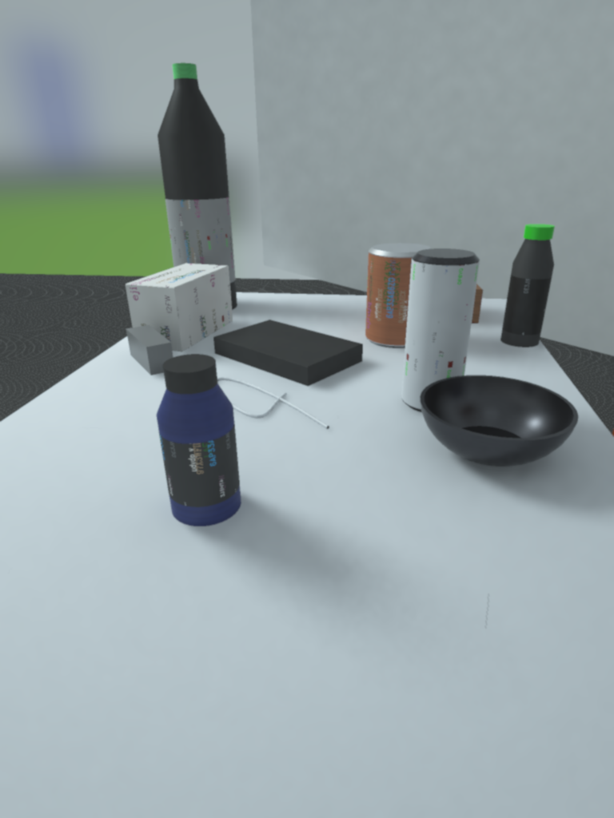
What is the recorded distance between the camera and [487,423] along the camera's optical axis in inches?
16.69

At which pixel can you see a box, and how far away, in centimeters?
(289, 351), 54.2 centimeters

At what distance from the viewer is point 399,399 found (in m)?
0.482

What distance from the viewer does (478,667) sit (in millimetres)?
230

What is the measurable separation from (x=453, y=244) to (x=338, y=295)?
319.7 cm

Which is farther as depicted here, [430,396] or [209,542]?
[430,396]

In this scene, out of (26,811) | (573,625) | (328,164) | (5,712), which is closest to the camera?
(26,811)

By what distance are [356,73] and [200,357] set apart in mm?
4481

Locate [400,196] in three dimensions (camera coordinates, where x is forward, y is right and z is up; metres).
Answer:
(3.961, 0.717, 1.640)

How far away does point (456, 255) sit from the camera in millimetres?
405

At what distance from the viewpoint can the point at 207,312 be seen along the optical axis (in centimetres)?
64.9

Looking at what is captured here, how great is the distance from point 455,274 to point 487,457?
0.473 feet

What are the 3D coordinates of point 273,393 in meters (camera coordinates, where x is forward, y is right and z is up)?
(0.498, -0.032, 0.015)

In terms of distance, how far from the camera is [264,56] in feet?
15.574

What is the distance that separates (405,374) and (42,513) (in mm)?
302

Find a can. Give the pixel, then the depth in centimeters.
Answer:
[388,292], 57.9 centimeters

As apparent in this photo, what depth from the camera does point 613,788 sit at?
0.185 meters

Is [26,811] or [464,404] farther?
[464,404]

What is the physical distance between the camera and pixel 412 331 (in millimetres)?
432
